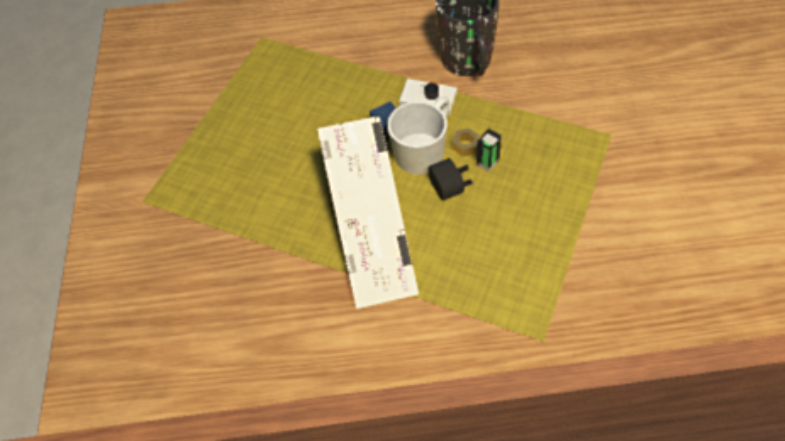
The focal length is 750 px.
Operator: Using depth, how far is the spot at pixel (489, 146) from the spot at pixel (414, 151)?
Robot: Approx. 9.3 cm
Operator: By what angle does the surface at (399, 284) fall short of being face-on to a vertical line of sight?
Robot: Approx. 30°
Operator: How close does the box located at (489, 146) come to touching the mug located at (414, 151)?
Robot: Approx. 4.1 cm
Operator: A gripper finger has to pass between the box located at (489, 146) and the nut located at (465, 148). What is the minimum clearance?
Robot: Approx. 1.1 cm
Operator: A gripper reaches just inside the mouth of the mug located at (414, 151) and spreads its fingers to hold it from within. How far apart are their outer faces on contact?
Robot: Approx. 6.9 cm
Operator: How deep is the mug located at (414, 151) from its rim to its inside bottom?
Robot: Approx. 5.8 cm
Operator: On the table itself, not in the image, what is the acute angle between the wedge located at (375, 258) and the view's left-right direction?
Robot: Approx. 78°
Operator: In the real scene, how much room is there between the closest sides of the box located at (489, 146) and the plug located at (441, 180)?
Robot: Approx. 2.0 cm
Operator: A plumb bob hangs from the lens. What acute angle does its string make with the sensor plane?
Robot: Approx. 58°
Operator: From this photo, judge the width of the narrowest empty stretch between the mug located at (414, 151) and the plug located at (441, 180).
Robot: Approx. 0.7 cm
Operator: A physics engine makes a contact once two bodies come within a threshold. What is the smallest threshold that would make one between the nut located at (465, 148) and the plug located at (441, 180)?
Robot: Approx. 2.2 cm
